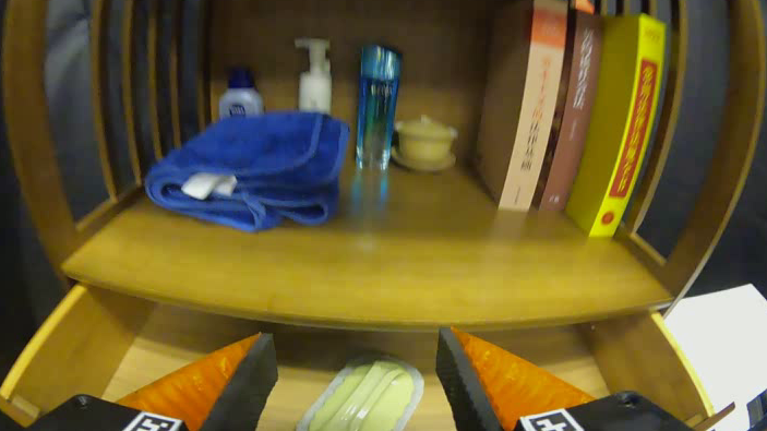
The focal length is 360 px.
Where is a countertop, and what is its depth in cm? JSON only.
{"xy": [368, 260], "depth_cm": 28.8}
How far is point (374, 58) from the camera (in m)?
0.42
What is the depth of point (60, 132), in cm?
65.7
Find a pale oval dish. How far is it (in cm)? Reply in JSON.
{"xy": [361, 411], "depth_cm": 23.8}
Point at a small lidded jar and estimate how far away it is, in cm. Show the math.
Pixel: (426, 140)
Edges: (394, 141), (452, 145)
Apparent size = sqrt((452 - 394)^2 + (145 - 141)^2) = 58 px
True size: about 8.0 cm
Depth = focal length * true size / apparent size = 360 * 8.0 / 58 = 49.7 cm
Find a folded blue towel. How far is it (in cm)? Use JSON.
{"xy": [253, 169], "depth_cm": 32.0}
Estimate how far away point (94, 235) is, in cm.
27.3
